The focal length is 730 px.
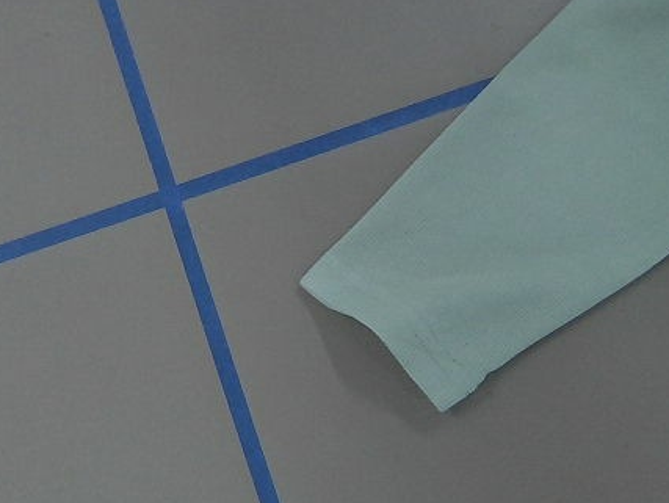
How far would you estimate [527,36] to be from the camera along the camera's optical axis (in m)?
0.42

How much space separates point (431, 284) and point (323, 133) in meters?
0.10

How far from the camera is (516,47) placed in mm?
425

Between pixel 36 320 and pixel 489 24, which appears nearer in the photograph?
pixel 36 320

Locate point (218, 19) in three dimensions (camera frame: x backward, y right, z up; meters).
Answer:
(-0.420, -0.067, 0.134)

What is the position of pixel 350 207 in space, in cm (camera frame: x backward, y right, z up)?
(-41.0, 0.9, 2.5)

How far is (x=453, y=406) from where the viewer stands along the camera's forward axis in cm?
39.8

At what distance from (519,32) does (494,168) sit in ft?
0.27

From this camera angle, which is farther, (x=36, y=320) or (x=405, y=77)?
(x=405, y=77)

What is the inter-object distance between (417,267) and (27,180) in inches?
8.84

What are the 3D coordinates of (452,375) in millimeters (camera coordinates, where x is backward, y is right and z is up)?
(-387, 62, -65)

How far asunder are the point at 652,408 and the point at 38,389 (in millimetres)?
333

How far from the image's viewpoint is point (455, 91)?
1.380 feet

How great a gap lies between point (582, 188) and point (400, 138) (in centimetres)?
10.4

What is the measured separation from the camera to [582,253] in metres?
0.41

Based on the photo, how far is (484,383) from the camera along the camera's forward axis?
40.1 centimetres

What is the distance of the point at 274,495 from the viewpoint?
0.39 meters

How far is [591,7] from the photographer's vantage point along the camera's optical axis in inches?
16.83

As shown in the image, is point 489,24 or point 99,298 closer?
point 99,298

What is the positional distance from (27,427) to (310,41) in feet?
0.88

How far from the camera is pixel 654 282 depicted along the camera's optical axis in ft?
1.34
